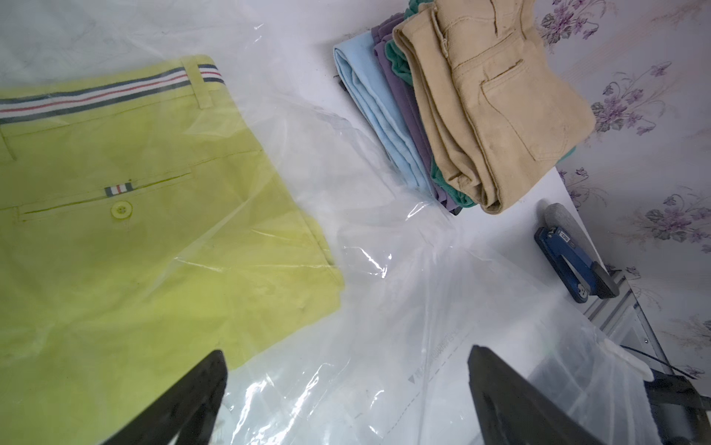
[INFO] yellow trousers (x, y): x=154, y=238
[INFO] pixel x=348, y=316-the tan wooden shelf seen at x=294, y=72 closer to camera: no tan wooden shelf visible
